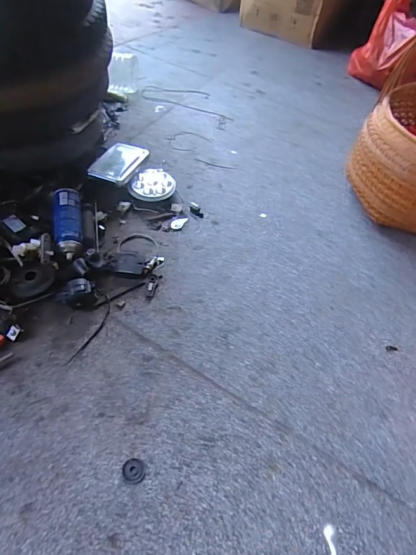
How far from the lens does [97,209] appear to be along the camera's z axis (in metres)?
1.01

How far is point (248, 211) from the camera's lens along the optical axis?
1.09 metres

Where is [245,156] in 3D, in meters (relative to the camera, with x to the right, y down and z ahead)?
(0.123, -0.394, 1.235)

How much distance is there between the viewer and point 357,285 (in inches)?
37.63

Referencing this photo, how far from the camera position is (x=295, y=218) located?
1080 millimetres

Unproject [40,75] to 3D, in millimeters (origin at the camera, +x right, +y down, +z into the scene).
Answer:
(-425, -510, 954)

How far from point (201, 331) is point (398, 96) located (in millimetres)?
877

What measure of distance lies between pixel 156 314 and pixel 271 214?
18.15 inches

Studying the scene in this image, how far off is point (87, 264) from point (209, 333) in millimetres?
333

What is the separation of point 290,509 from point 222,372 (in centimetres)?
27.1

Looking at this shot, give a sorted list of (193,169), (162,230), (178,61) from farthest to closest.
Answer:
(178,61), (193,169), (162,230)

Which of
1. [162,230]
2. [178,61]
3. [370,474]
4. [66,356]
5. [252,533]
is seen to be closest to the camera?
[252,533]

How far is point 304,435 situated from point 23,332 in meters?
0.62

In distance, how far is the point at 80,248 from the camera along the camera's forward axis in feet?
2.97

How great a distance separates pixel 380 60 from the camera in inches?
56.31

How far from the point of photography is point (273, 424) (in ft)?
2.42

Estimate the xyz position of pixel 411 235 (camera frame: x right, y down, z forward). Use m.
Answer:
(0.577, -0.120, 1.073)

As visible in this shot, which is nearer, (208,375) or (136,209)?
(208,375)

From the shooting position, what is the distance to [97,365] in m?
0.78

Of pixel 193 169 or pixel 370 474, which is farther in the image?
pixel 193 169

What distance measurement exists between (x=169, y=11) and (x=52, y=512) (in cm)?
215.7

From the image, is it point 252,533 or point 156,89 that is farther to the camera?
point 156,89

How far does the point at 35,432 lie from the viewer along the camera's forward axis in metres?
0.69
